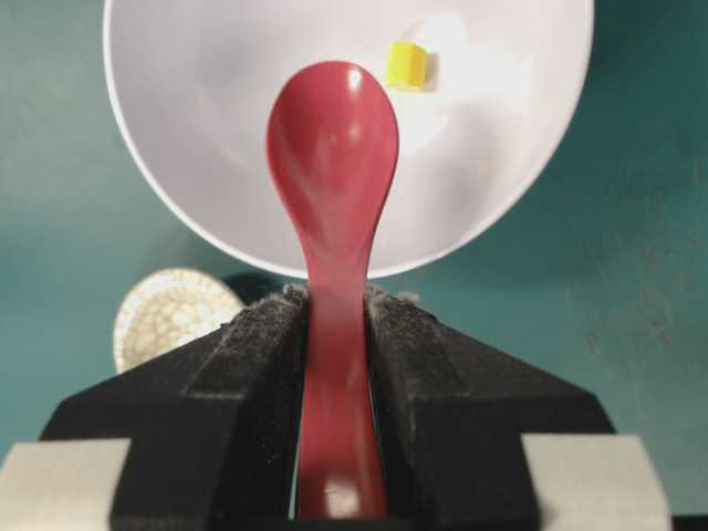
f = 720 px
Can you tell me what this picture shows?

A gripper with dark fingers holds a red spoon above a white bowl with a small yellow block in it, with a round, cracked-patterned cream object nearby on a teal surface.

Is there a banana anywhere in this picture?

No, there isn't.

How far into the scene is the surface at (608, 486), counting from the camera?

2.9 inches

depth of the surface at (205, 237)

8.9 inches

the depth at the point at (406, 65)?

9.6 inches

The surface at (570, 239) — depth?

10.6 inches

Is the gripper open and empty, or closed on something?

Closed on something

